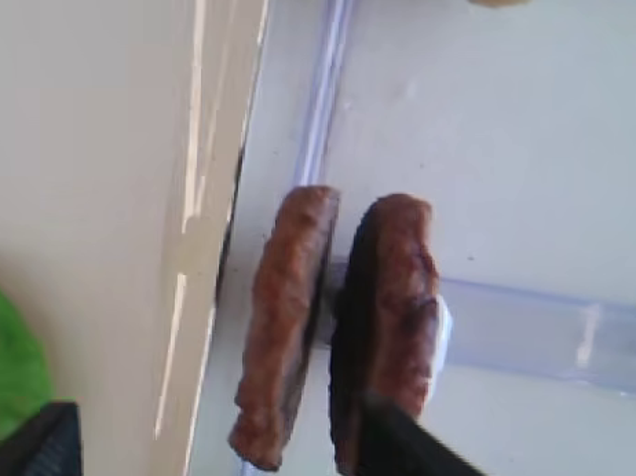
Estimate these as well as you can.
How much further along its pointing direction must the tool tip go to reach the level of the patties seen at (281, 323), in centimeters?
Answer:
5.8 centimeters
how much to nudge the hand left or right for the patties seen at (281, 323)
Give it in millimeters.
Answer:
17 millimeters to the right
